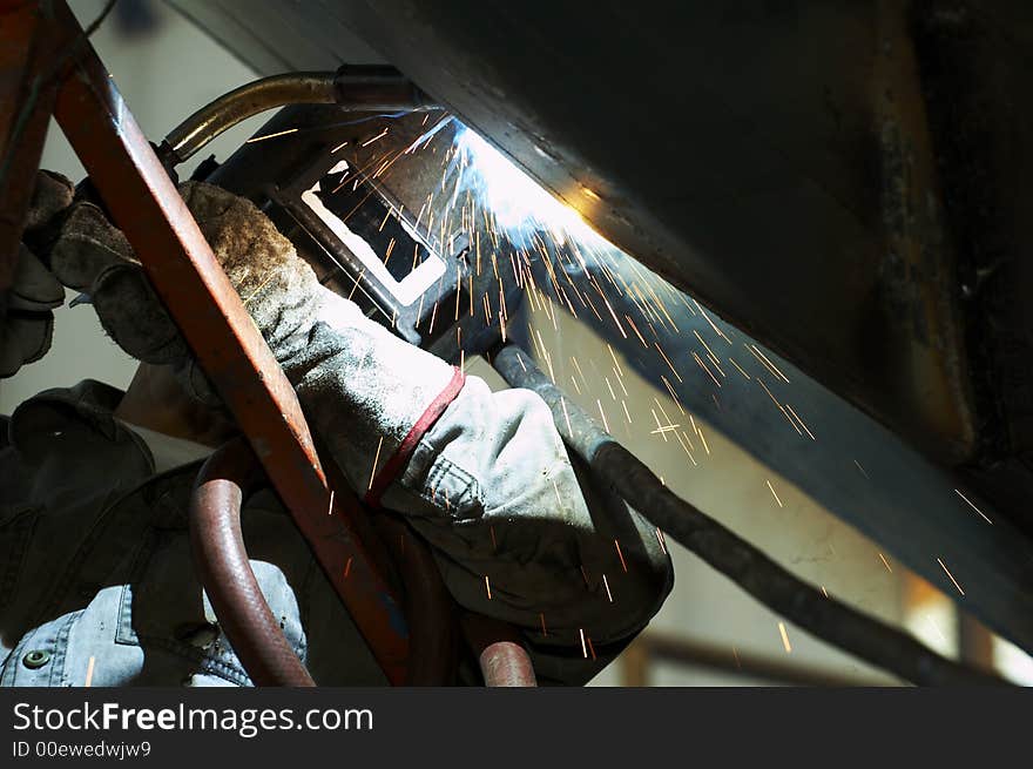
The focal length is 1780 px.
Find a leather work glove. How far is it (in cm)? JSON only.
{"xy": [276, 316], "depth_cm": 123.3}
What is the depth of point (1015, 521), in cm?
106.1
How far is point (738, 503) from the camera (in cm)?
183.0
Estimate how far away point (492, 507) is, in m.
1.233
